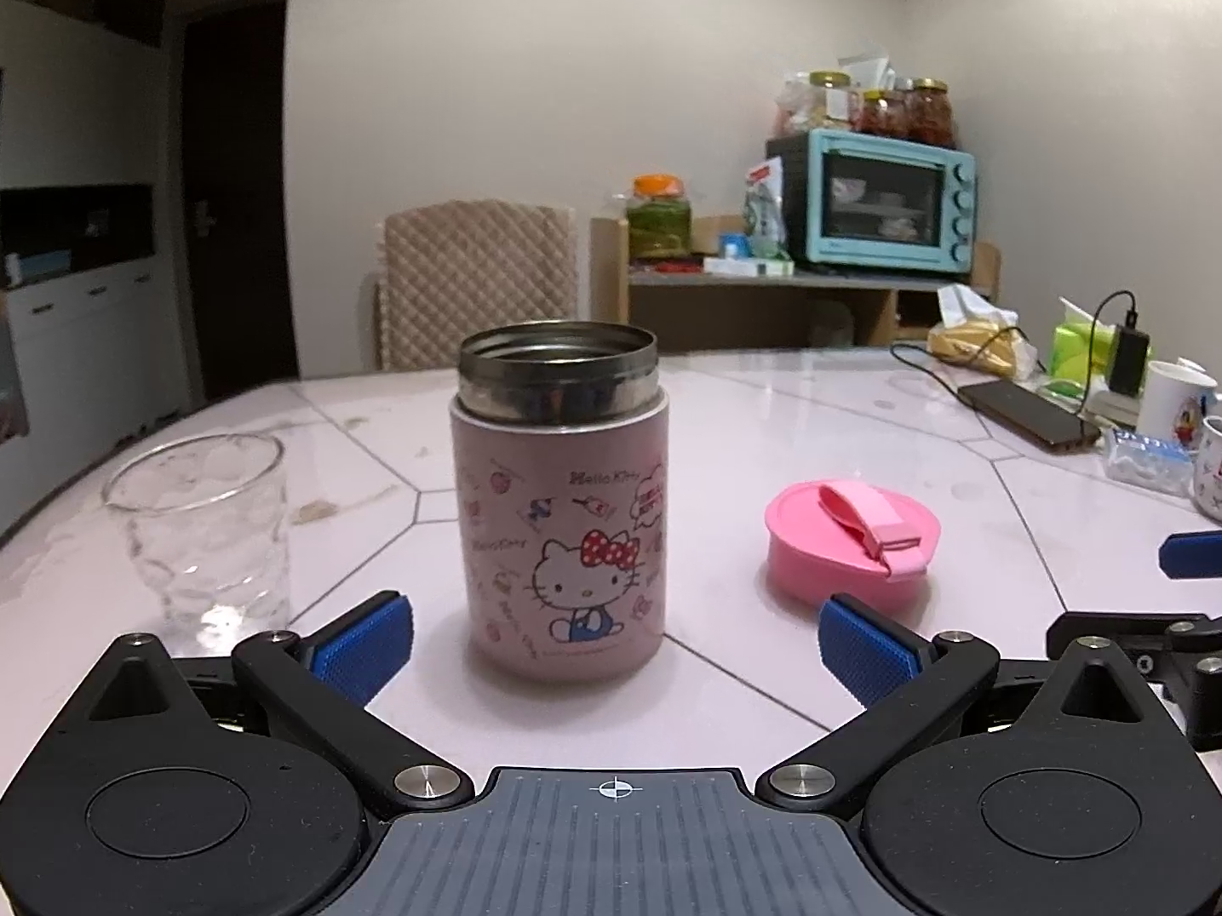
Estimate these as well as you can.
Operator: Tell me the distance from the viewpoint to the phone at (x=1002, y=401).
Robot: 549mm
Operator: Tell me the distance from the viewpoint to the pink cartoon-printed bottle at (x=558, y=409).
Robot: 206mm
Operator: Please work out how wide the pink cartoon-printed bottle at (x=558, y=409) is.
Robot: 76mm
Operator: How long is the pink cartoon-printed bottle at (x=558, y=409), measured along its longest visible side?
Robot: 142mm
